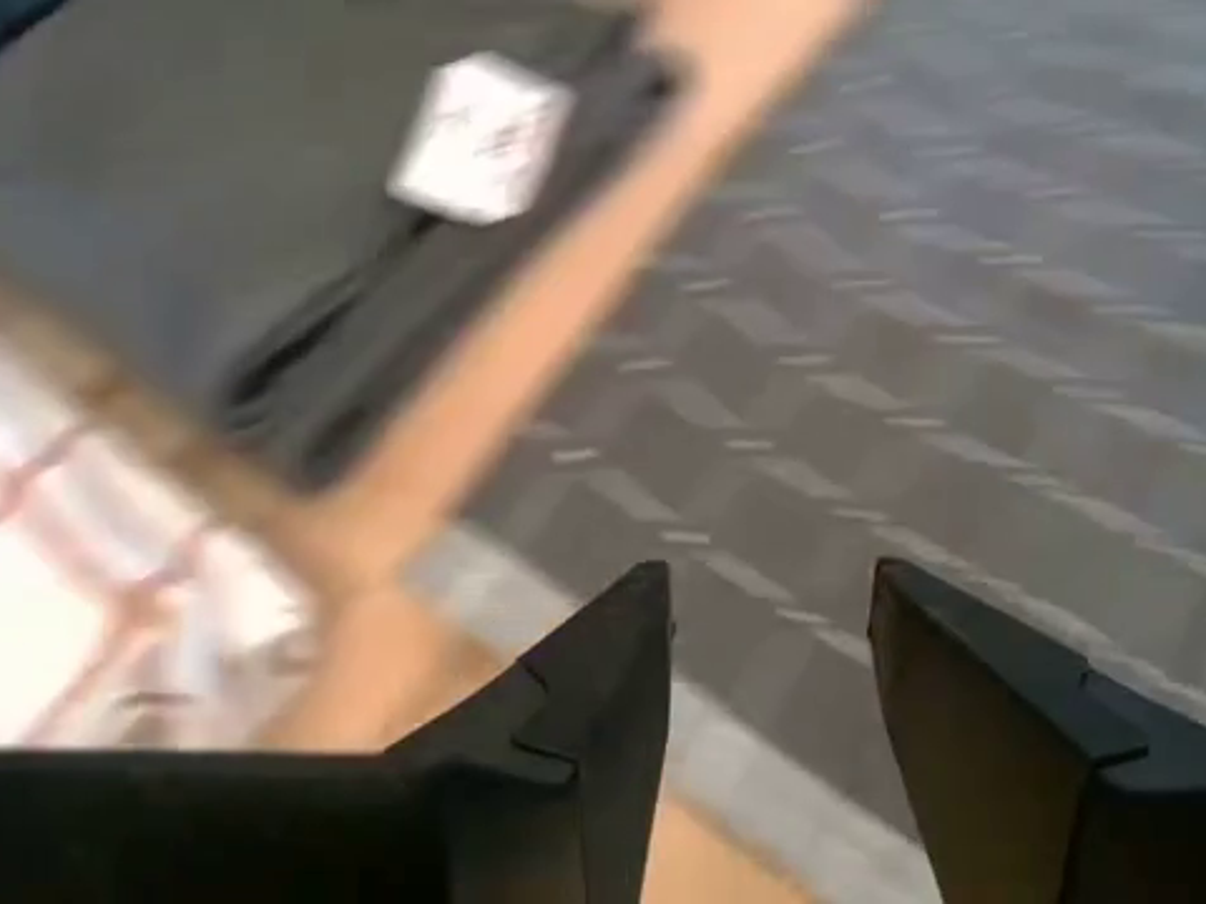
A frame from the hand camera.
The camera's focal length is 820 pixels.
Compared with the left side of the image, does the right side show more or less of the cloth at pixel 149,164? less
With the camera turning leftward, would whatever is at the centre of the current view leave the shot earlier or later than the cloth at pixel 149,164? earlier
